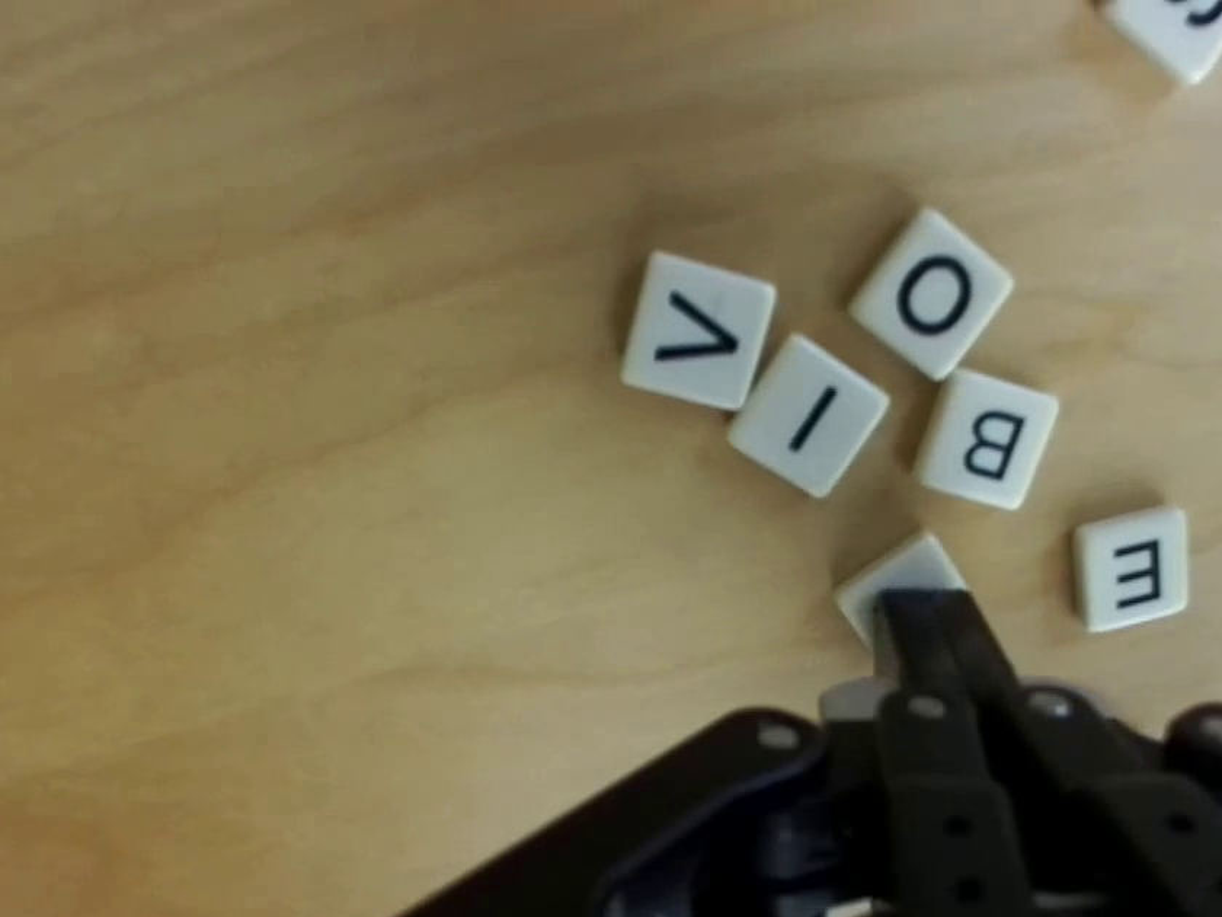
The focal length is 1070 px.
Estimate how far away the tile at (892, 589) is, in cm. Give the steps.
Physical span ≈ 1.9 cm
Opposite edges: (845, 618), (949, 556)
Span in the image = √((949 − 845)² + (618 − 556)²) = 121 px
Depth = focal length × physical span / span in the image = 1070 × 1.9 / 121 = 16.8 cm
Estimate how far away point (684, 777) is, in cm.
11.3
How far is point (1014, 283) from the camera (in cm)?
16.1
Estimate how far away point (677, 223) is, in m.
0.148
